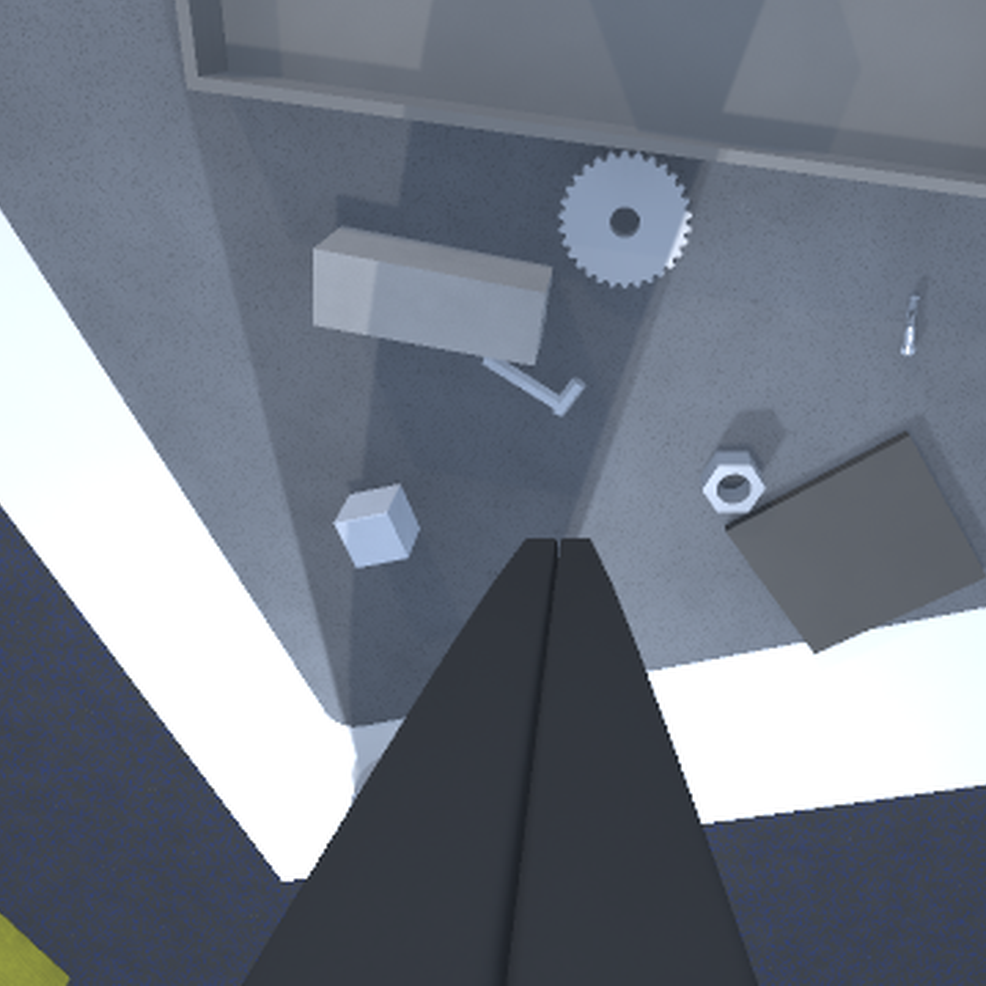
**Distance the end effector must still advance to draw even with the tile seen at (858, 545)?
(a) 0.39 m (b) 0.20 m (c) 0.10 m (d) 0.05 m**
(b) 0.20 m

**Is the block seen at (429, 295) at a distance of less than 0.07 m from the tips of the gripper fingers?
(a) Yes (b) No**
(b) No

**lateral offset of the cube seen at (377, 525) from the gripper fingers?
(a) left by 0.10 m (b) right by 0.10 m**
(a) left by 0.10 m

**Should you shift left or right to be lined up with the gear seen at (635, 193)?
(a) left (b) right**
(b) right

